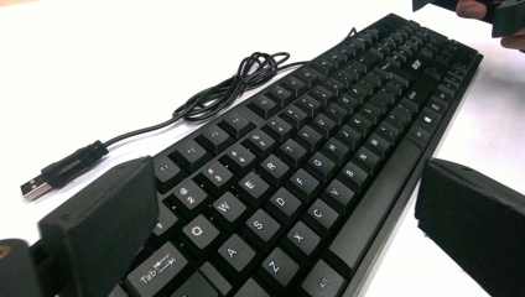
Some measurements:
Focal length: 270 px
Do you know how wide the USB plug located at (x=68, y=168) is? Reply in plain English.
About 1.2cm.
